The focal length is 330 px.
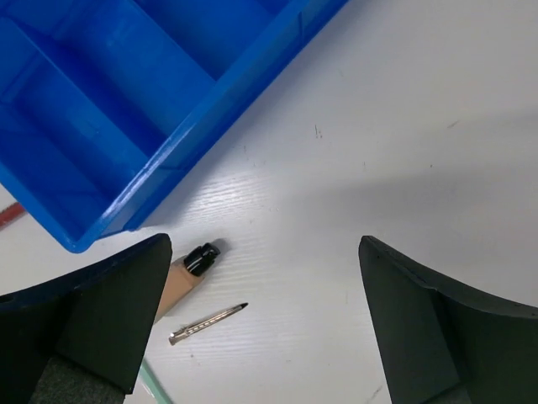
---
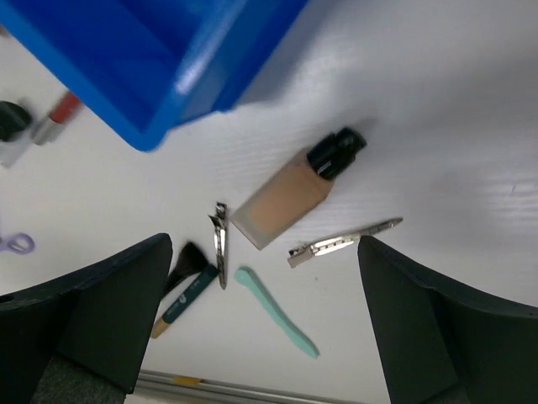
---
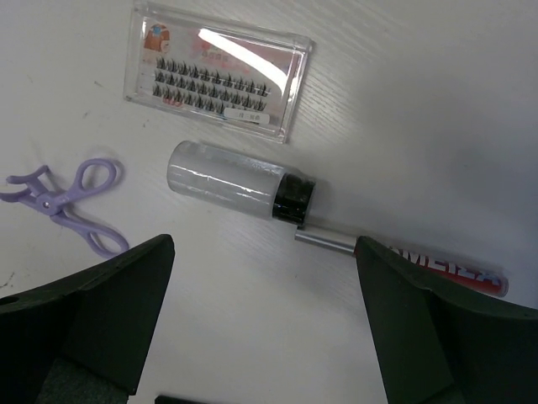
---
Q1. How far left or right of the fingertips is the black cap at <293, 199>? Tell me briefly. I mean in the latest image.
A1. My estimate is 1.6 cm right.

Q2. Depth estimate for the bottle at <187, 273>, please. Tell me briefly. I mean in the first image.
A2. 30.3 cm or so.

